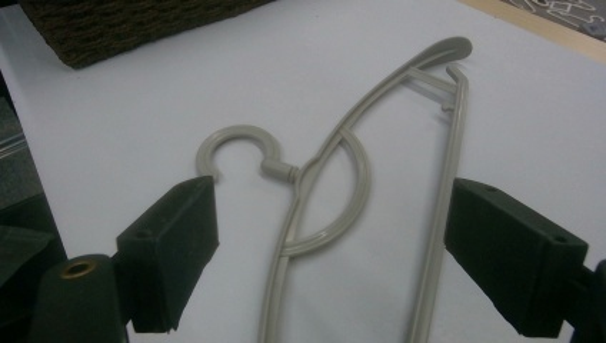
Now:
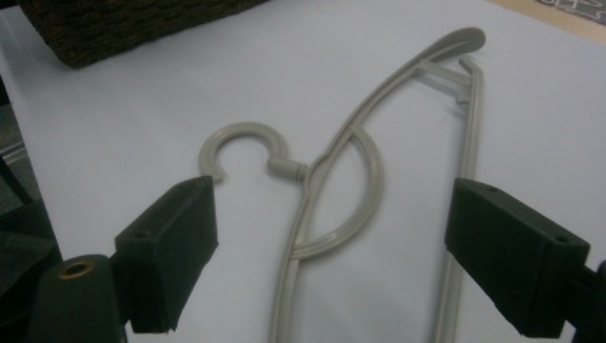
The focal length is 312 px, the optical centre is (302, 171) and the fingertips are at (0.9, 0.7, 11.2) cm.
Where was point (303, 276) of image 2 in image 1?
[292, 273]
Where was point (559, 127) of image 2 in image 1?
[538, 135]
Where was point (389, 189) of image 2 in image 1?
[375, 190]
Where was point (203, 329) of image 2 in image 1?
[197, 324]
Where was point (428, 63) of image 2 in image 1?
[416, 70]
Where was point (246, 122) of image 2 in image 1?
[241, 125]
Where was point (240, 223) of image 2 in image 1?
[234, 222]
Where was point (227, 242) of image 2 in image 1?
[222, 240]
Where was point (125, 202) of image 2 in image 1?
[124, 199]
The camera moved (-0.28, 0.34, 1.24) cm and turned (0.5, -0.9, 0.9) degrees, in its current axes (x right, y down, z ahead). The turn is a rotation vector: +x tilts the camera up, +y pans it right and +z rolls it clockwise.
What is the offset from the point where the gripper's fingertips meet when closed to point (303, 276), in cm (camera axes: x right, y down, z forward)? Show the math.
In image 1: (292, 273)
Lens distortion: small
With the camera's turn undone = (292, 273) rotated by (-0.5, 0.9, -0.9) degrees = (299, 276)
Disparity in x = 299 - 303 = -4 px, too small to triangulate
Depth by eye ≈ 18.3 cm
Right of the camera = (x - centre x) · depth / focal length = (303 - 302) · 18.3 / 312 = 0.1 cm
Down from the camera = (y - centre y) · depth / focal length = (276 - 171) · 18.3 / 312 = 6.2 cm
From the fingertips = (right, down, depth) - fingertips = (0.1, 6.2, 18.3) - (0.9, 0.7, 11.2) = (-0.8, 5.5, 7.1) cm
Between the fingers? no
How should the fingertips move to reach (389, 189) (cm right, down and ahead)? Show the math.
In image 1: (375, 190)
Lens distortion: small
With the camera's turn undone = (375, 190) rotated by (-0.5, 0.9, -0.9) degrees = (381, 192)
Disparity in x = 381 - 389 = -8 px, too small to triangulate
Depth by eye ≈ 21.9 cm
Right of the camera = (x - centre x) · depth / focal length = (389 - 302) · 21.9 / 312 = 6.1 cm
Down from the camera = (y - centre y) · depth / focal length = (189 - 171) · 21.9 / 312 = 1.3 cm
From the fingertips = (right, down, depth) - fingertips = (6.1, 1.3, 21.9) - (0.9, 0.7, 11.2) = (5.2, 0.6, 10.7) cm
Between the fingers? no
